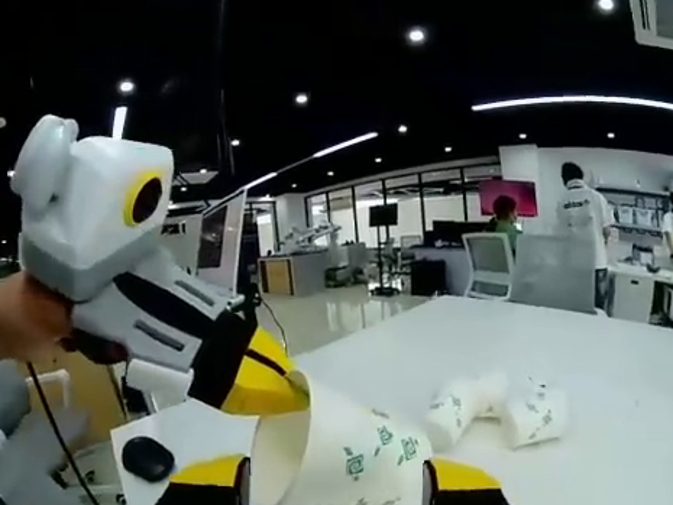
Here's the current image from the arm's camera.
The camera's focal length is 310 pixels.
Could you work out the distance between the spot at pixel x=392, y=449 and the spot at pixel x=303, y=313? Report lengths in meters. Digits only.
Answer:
3.96
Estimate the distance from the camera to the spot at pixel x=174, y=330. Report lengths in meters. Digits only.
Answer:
0.13
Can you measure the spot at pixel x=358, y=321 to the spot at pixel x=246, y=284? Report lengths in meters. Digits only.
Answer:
2.74
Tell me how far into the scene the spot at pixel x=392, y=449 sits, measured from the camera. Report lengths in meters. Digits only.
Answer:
0.12
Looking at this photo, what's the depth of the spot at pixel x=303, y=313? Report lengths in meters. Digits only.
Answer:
3.99
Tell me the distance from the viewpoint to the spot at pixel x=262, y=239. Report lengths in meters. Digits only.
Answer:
5.86
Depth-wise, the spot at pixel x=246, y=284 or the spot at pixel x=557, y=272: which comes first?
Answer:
spot at pixel x=246, y=284
